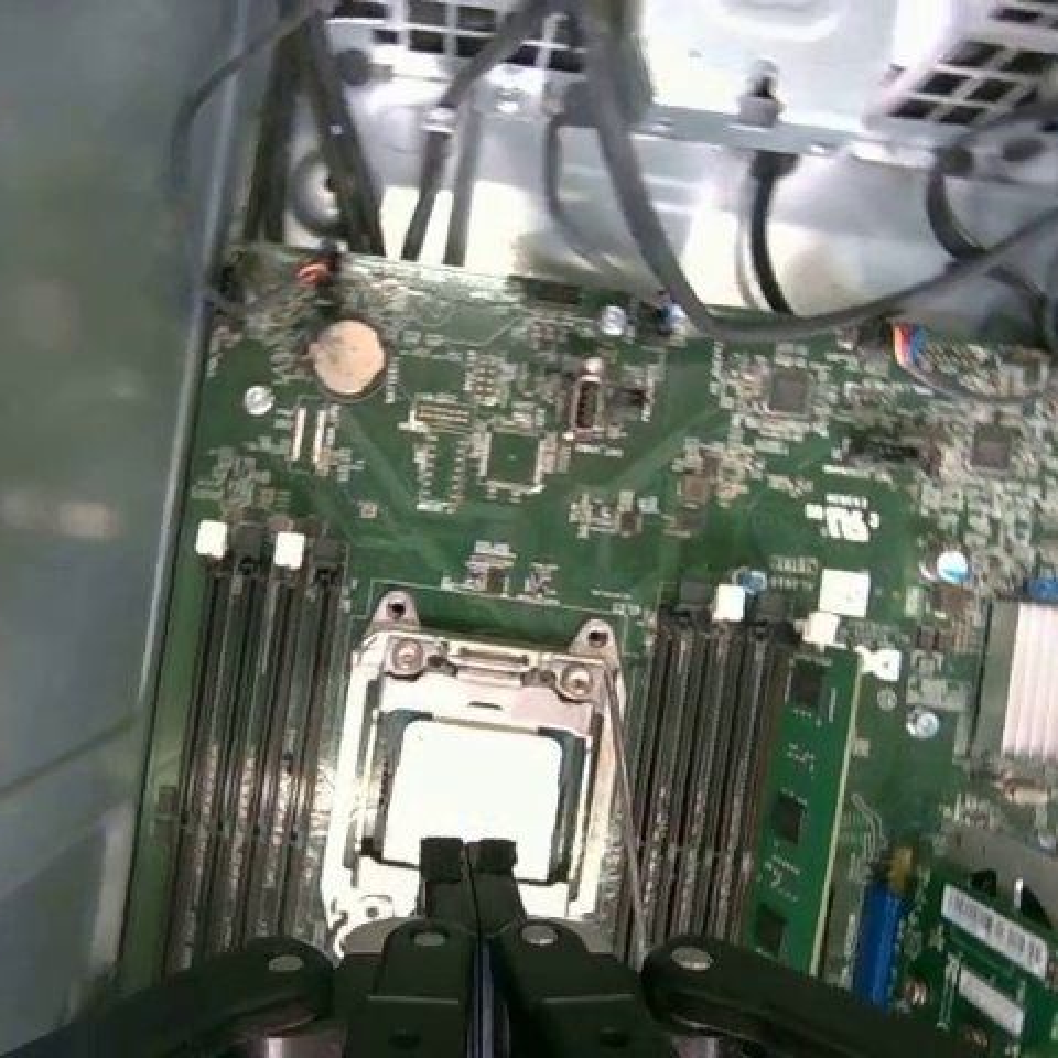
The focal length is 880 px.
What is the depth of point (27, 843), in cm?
17.8
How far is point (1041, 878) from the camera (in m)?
0.187
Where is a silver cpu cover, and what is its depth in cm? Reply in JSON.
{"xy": [474, 739], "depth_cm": 23.3}
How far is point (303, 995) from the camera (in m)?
0.103
